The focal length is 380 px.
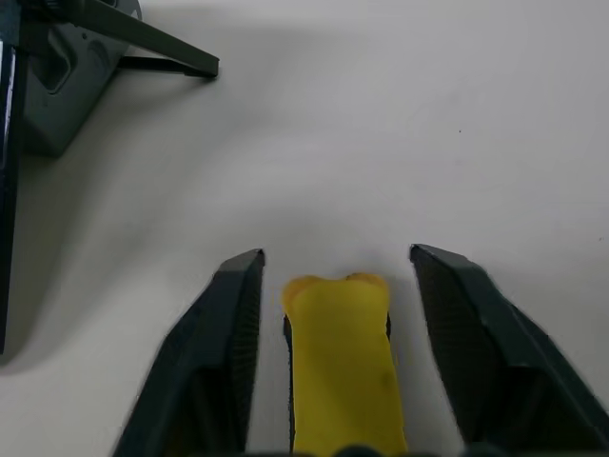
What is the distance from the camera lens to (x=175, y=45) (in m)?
0.167

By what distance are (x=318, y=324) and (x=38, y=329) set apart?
0.105 m

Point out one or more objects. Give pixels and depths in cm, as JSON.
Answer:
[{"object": "eraser", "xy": [340, 367], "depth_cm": 10.2}]

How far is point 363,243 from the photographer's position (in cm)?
14.7

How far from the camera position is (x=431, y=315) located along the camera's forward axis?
0.098m

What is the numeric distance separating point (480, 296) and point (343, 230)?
8.2 centimetres

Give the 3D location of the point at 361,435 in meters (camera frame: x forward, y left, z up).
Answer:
(0.092, -0.015, -0.051)

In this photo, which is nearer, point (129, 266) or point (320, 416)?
point (320, 416)

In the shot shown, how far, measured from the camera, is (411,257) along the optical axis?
119mm

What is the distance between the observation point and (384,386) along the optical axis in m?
0.100

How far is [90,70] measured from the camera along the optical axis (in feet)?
0.629

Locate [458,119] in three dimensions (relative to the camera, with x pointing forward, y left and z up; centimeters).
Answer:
(18.1, -7.7, 5.3)

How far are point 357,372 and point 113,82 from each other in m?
0.208

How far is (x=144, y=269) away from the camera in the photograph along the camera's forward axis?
0.147 meters

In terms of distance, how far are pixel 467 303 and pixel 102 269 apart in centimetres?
13.5

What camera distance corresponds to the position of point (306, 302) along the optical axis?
11.4 cm

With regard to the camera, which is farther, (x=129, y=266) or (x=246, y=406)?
(x=129, y=266)

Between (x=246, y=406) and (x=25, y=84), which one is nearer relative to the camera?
(x=246, y=406)
